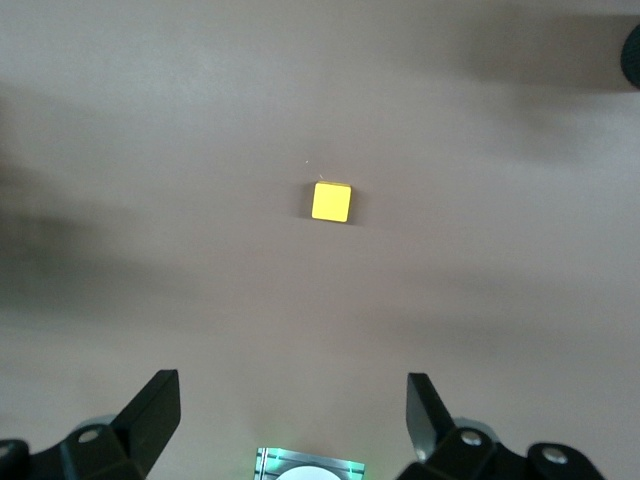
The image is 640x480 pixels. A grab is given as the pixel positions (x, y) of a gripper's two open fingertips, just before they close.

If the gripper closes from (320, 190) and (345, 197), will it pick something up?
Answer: No

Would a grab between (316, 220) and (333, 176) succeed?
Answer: Yes

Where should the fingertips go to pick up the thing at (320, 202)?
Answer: [[308, 196], [355, 202]]

